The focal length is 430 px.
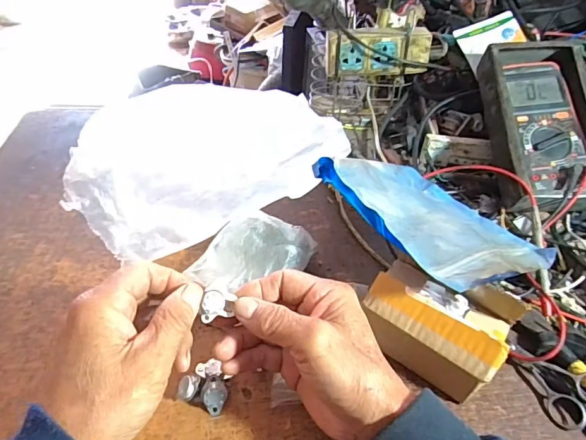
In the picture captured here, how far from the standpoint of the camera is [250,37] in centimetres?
217.7

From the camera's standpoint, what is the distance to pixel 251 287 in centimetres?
32.0

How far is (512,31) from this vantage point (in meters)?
0.604

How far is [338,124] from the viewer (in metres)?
0.472

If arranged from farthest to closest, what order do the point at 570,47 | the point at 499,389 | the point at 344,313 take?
the point at 570,47
the point at 499,389
the point at 344,313

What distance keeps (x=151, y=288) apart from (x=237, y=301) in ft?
0.195

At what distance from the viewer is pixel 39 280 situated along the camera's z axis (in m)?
0.417

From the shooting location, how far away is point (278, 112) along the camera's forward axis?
52.7cm

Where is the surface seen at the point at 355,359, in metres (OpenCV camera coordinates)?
(0.039, 0.087, 0.270)

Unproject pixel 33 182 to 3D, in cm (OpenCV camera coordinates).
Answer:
(-31.5, -4.6, 52.4)

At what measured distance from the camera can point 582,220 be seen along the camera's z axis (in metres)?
0.525

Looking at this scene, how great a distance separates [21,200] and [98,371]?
13.68 inches

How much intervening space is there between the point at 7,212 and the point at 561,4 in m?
0.894

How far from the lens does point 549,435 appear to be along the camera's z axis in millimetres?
342

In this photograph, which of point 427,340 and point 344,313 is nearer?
point 344,313

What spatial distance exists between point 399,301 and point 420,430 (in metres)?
0.116

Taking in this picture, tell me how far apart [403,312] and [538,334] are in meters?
0.146

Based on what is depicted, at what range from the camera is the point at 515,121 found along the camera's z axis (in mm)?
514

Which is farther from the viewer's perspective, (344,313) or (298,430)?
(298,430)

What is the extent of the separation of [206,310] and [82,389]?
0.087 metres

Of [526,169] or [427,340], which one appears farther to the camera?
[526,169]

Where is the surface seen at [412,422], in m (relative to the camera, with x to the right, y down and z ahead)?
(0.070, 0.119, 0.254)

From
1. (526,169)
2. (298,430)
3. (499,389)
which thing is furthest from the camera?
(526,169)
